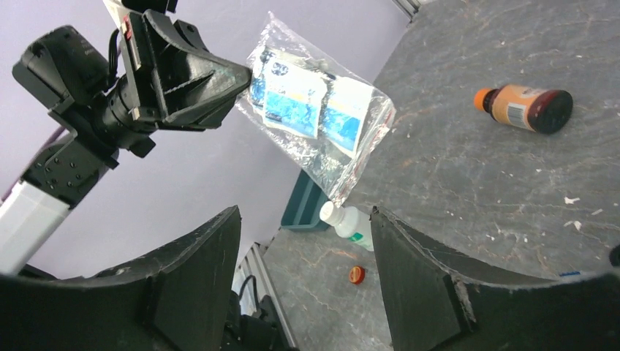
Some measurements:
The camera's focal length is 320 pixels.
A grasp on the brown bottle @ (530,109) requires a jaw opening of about 4.2cm.
